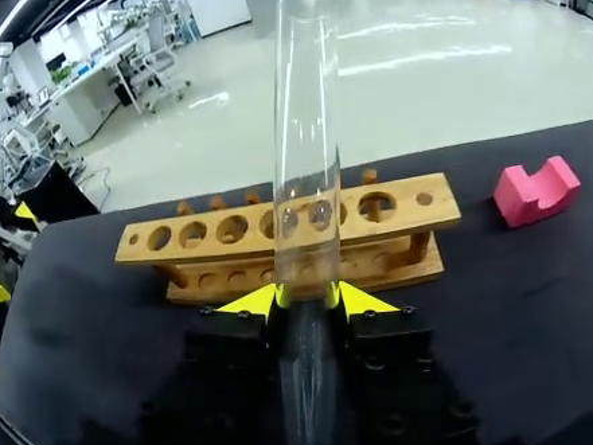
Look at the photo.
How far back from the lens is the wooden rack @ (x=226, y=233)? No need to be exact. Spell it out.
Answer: eighteen centimetres
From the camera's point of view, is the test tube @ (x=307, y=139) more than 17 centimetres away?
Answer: no
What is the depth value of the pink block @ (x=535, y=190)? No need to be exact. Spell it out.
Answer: eighteen centimetres
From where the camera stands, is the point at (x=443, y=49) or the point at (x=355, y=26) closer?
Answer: the point at (x=443, y=49)
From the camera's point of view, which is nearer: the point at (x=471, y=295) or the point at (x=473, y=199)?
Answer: the point at (x=471, y=295)
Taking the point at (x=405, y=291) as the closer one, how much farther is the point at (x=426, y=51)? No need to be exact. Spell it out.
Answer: one hundred ninety-one centimetres
